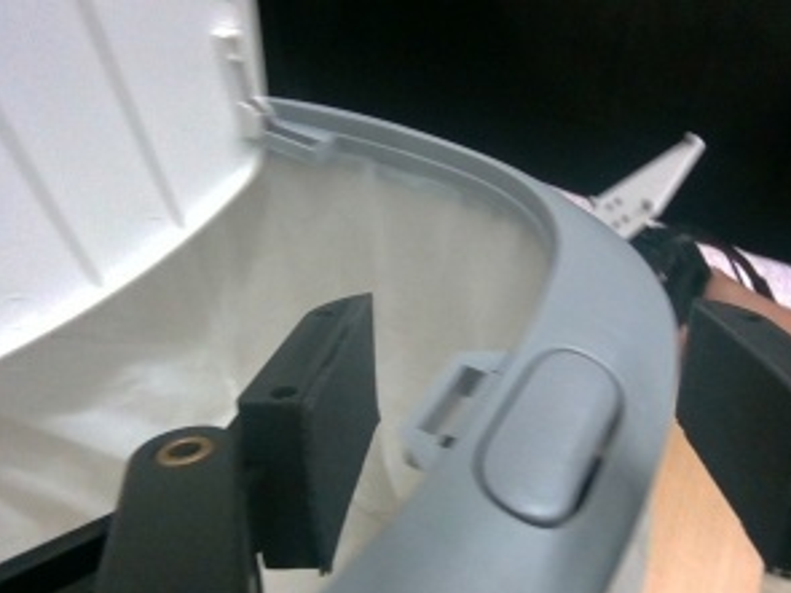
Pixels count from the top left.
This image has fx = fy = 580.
The width across the latch button works out to 1.9 cm.
